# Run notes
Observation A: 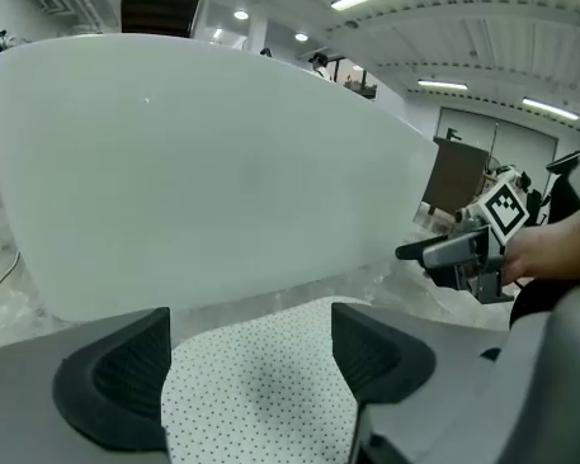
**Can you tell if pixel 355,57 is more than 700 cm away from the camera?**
no

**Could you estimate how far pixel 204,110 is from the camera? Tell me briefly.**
Somewhere near 24.2 cm.

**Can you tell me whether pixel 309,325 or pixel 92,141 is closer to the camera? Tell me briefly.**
Should be pixel 92,141.

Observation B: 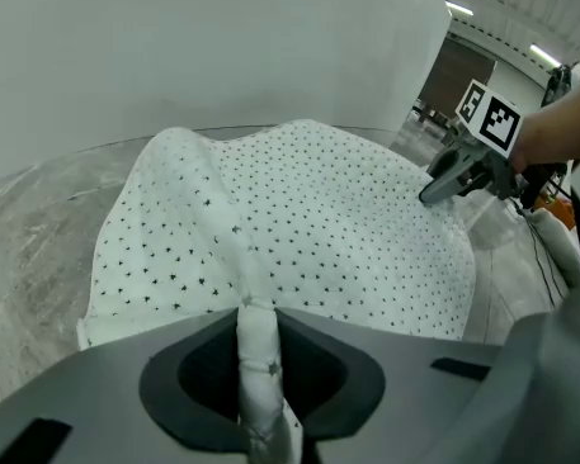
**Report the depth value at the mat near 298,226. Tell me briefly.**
19.5 cm, roughly.

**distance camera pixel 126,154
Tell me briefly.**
19.3 cm, roughly.

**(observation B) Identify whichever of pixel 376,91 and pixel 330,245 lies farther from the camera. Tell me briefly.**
The farther one is pixel 376,91.

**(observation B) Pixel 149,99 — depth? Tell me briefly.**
Roughly 18.9 cm.

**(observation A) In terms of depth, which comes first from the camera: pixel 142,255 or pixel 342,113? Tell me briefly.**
Going with pixel 142,255.

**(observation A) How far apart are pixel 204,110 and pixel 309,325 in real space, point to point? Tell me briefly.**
About 54.0 cm.

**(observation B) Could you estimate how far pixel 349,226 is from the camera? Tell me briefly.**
The camera is 22.3 cm from pixel 349,226.

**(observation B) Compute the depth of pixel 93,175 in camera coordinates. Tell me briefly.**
Maybe 15.2 cm.

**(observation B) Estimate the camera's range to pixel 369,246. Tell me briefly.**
It's 21.5 cm away.

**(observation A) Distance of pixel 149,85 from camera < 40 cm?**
yes

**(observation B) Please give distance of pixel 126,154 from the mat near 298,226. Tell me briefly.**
That's roughly 25.6 cm.

